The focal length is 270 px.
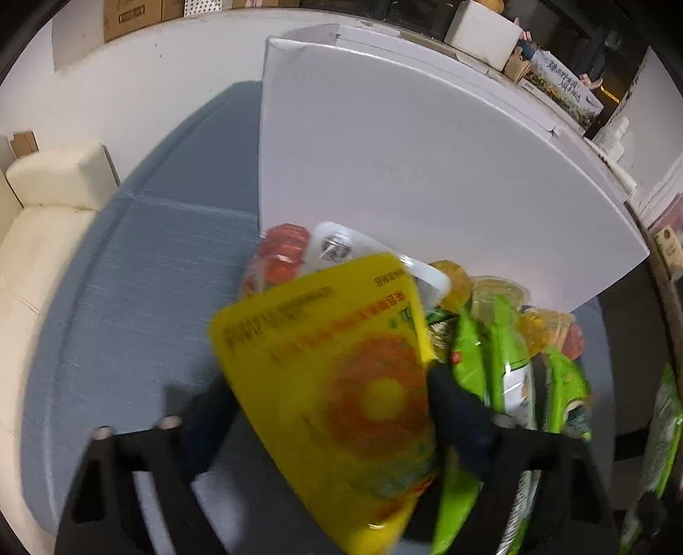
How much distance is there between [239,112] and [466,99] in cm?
27.4

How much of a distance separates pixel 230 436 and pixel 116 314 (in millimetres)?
100

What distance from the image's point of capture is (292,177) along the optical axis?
0.12 meters

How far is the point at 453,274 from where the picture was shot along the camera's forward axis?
0.15 metres

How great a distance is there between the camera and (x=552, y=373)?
120 mm

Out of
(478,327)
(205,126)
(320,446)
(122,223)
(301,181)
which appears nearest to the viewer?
(320,446)

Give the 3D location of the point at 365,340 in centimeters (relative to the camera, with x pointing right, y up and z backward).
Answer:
(0.9, -2.3, -9.6)

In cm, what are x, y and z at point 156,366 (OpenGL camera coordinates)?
(-9.9, -4.6, -11.0)

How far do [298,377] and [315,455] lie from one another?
1.19 inches

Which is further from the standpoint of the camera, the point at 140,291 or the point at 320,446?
the point at 140,291

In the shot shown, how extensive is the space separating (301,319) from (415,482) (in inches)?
3.17

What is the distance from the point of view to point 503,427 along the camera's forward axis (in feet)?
0.21

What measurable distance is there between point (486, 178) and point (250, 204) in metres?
0.15

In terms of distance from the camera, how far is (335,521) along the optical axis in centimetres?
6.9

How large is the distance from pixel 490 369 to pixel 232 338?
0.10 metres

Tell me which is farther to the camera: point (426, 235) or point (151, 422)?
point (426, 235)

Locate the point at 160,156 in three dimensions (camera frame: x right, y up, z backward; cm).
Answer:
(-17.0, 11.9, -19.1)

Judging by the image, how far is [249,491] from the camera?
0.09 metres

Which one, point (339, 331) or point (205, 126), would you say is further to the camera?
point (205, 126)

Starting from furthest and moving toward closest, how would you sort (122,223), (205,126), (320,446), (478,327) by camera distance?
1. (205,126)
2. (122,223)
3. (478,327)
4. (320,446)

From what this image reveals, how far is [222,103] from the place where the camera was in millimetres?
264

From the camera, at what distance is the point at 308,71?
0.250ft

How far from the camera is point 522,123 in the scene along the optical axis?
0.248 feet
